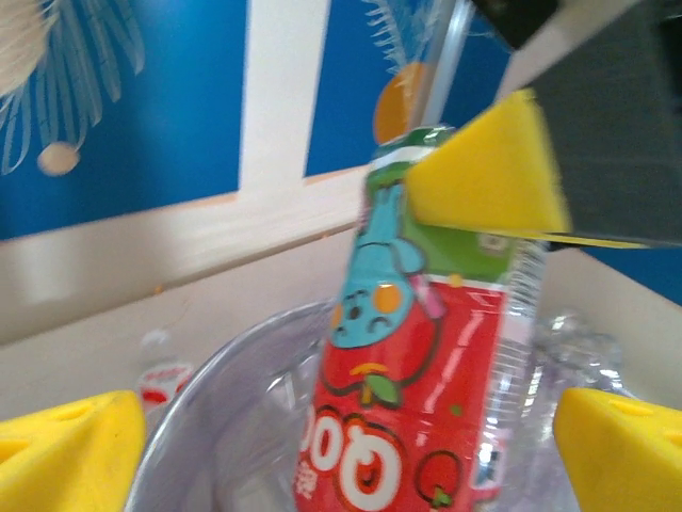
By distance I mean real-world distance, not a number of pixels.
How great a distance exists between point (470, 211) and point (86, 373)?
52.8 centimetres

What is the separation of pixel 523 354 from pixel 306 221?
68.3cm

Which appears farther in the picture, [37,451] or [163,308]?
[163,308]

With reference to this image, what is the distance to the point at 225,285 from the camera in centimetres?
65.6

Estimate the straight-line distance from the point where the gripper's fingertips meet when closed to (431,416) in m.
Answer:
0.03

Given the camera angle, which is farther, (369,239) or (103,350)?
(103,350)

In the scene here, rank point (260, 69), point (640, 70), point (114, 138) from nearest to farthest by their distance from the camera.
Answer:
point (640, 70) < point (114, 138) < point (260, 69)

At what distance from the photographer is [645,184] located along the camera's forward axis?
0.09 m

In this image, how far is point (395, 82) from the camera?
74.5 centimetres

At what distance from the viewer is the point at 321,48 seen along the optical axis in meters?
0.60

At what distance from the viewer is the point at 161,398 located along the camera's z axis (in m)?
0.41

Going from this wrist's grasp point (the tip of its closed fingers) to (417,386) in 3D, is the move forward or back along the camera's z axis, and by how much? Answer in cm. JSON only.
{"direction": "forward", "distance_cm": 2.2}

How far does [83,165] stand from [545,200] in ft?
1.69

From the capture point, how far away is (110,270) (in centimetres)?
56.5

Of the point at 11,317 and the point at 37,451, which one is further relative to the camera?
the point at 11,317

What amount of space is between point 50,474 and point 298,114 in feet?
2.05

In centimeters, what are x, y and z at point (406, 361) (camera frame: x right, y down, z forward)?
(1.8, 3.0, 11.8)

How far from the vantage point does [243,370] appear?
0.717 feet

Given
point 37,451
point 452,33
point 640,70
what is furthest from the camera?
point 452,33

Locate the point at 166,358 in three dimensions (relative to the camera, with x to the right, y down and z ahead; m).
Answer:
(-0.205, 0.121, 0.489)

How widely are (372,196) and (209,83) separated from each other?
466mm

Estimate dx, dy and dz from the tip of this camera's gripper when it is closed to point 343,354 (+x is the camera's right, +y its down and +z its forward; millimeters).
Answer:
(-1, -4, 35)

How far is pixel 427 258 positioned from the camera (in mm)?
119

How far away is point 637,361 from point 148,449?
759 mm

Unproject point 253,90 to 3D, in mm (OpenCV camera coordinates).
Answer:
(-119, -223, 563)

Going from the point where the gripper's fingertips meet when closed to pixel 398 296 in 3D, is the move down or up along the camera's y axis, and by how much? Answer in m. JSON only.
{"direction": "up", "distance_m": 0.023}

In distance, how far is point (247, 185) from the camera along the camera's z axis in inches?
25.40
